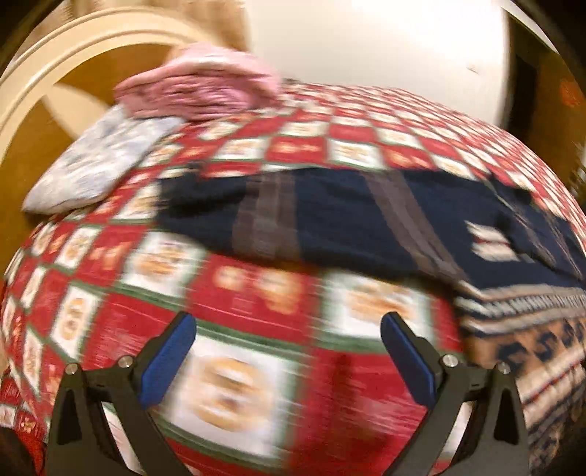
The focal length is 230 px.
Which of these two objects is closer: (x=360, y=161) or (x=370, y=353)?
(x=370, y=353)

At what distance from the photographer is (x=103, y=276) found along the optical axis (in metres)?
0.18

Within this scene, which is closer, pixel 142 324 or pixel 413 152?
pixel 142 324

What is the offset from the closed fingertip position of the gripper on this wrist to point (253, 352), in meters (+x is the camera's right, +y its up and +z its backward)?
(-0.021, -0.032, -0.004)

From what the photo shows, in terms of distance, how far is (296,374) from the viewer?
124mm

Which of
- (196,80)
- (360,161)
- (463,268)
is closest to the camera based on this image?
(463,268)

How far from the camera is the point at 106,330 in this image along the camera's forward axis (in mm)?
140

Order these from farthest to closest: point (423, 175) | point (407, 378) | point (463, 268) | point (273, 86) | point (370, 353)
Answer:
point (273, 86) → point (423, 175) → point (463, 268) → point (370, 353) → point (407, 378)

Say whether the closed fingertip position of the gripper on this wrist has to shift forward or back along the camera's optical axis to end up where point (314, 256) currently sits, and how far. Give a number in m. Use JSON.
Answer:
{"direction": "forward", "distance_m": 0.041}

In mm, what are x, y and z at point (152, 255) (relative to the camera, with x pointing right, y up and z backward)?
(-131, -6, -193)

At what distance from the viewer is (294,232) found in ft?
0.62

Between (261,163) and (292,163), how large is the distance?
0.150ft

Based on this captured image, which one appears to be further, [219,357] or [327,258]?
[327,258]

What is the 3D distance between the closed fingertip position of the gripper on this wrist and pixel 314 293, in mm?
38

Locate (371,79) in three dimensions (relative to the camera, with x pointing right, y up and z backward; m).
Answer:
(0.690, 1.379, -1.335)

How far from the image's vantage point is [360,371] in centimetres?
12.2

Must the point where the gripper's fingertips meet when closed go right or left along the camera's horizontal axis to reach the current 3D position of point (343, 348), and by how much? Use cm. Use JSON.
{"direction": "right", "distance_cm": 3.7}

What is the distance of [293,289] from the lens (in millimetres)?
165

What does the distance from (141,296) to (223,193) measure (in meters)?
0.13

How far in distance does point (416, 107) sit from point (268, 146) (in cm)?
73.8

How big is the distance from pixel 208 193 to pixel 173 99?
1.539 feet

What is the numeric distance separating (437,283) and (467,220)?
11.0 centimetres

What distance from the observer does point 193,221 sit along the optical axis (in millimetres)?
209

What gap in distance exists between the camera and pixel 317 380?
12.1 cm

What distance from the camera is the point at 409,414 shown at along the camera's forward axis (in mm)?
97

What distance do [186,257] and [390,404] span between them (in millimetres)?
198

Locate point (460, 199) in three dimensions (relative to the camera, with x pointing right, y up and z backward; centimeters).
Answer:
(22.7, 6.5, -22.4)
